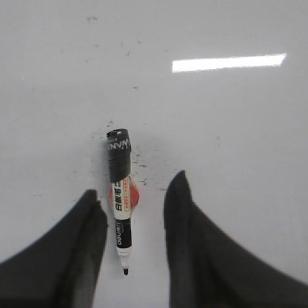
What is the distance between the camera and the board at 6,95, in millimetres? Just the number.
279

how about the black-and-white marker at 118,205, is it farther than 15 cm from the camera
Yep

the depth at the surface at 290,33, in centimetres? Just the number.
27.2

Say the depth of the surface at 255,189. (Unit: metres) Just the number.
0.309

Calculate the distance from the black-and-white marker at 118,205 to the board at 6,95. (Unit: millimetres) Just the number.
143

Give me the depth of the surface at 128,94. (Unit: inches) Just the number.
11.1

